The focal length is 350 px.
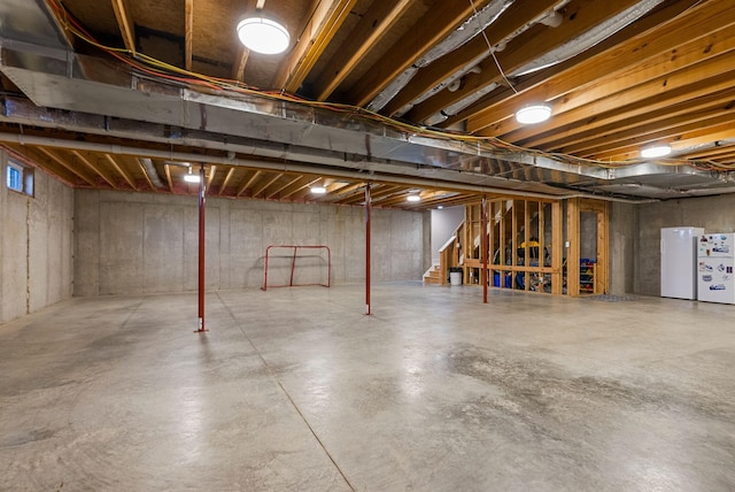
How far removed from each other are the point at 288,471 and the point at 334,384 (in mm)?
1042

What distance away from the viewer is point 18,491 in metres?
1.48

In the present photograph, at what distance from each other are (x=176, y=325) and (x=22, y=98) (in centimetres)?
288

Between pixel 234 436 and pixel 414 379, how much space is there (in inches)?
53.5

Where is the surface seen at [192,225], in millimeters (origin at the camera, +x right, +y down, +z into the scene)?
(-4262, -489, 8562)

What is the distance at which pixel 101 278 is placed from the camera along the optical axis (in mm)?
7711

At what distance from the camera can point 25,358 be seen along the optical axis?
3.28 metres

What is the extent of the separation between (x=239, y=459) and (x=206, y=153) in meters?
4.36

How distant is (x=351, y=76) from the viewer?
3193mm

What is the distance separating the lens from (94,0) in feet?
7.46

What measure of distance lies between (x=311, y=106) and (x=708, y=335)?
5.24m

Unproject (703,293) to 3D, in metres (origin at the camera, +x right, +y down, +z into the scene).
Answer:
(6.60, 0.94, 6.91)

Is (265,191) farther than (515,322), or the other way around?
(265,191)

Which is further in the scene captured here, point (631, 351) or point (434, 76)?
point (631, 351)

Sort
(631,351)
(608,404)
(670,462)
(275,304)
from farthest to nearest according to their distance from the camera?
(275,304), (631,351), (608,404), (670,462)

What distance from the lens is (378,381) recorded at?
8.90 feet

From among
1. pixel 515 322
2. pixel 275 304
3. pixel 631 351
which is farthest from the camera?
pixel 275 304

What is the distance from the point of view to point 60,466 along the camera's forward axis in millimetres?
1659

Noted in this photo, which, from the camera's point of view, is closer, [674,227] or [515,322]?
[515,322]

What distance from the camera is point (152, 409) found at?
2234 mm

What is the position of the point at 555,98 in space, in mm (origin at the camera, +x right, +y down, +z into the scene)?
(1788, -1406, 3352)

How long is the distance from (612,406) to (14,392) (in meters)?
4.12

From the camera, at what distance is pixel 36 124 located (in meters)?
3.19
